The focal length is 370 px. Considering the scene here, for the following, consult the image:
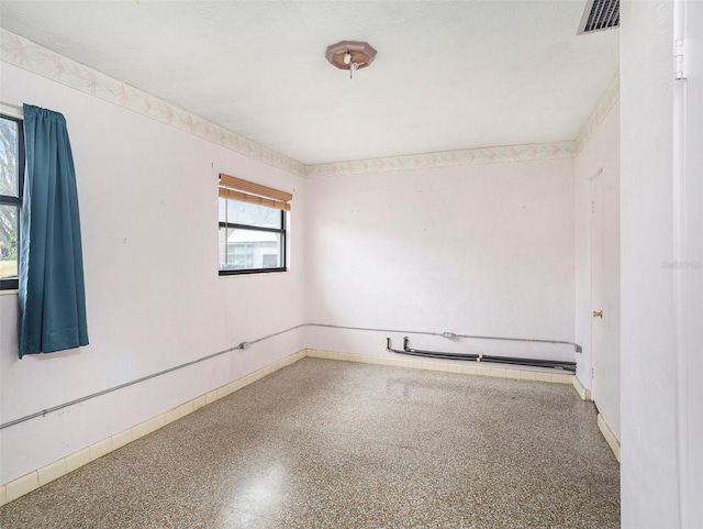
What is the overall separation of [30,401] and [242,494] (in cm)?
135

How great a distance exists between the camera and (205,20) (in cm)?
197

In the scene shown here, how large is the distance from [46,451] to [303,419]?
1.68 metres

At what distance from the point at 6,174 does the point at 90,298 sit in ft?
2.80

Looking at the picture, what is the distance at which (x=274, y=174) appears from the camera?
4.43 meters

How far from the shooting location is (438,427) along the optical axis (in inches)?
117

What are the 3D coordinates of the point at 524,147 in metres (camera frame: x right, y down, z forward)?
(1.91, -1.29, 4.13)

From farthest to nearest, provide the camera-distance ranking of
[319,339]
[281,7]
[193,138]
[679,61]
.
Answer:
[319,339] → [193,138] → [281,7] → [679,61]

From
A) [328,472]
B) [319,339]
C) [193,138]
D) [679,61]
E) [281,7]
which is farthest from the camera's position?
[319,339]

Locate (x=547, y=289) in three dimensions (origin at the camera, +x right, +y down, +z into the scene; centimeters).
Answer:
(215, 28, 410)

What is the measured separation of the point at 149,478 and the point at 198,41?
261 centimetres

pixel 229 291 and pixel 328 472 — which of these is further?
pixel 229 291

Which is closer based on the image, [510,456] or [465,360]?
[510,456]

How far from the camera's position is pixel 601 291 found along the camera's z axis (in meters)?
3.04

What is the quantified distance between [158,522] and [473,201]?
399 cm

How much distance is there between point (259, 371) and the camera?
4152mm

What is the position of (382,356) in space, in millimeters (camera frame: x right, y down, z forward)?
(398, 1173, 4754)

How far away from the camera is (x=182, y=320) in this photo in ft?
10.5

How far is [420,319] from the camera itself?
4.58 metres

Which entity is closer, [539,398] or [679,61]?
[679,61]

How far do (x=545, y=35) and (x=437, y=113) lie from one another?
46.7 inches

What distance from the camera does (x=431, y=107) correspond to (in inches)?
122

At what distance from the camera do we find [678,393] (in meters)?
0.75
